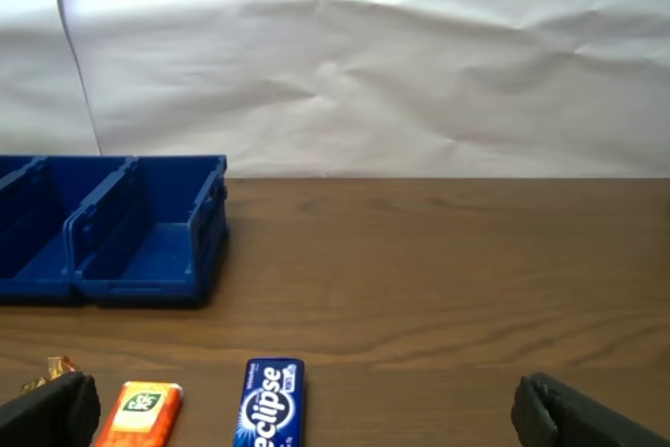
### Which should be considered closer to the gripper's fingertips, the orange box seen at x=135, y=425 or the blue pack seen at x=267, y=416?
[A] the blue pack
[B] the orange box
A

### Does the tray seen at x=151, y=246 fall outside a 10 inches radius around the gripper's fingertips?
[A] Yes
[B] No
A

